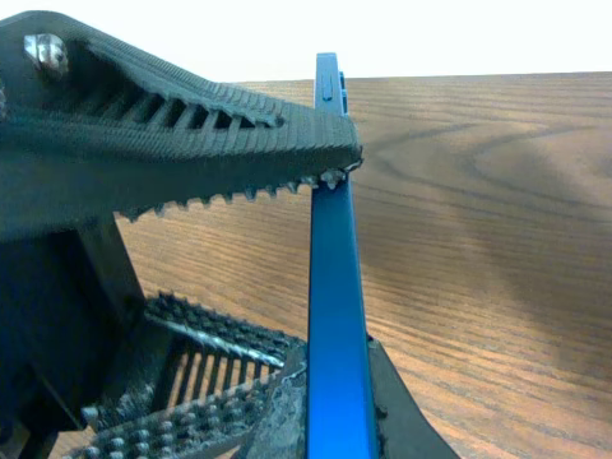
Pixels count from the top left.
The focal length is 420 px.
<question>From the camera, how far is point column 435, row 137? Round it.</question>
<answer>15 in</answer>
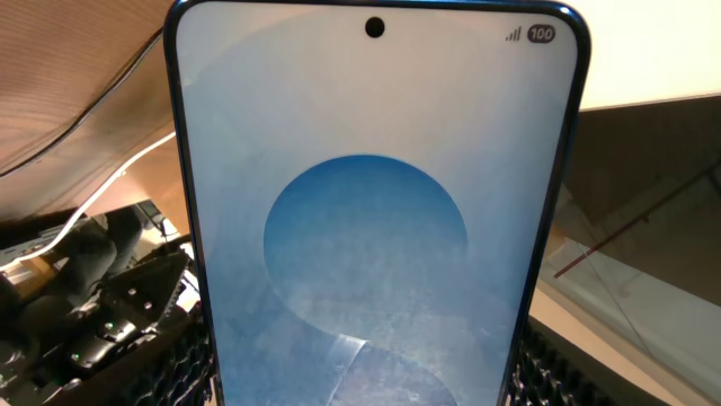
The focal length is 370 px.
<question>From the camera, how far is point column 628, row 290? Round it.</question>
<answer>83 in</answer>
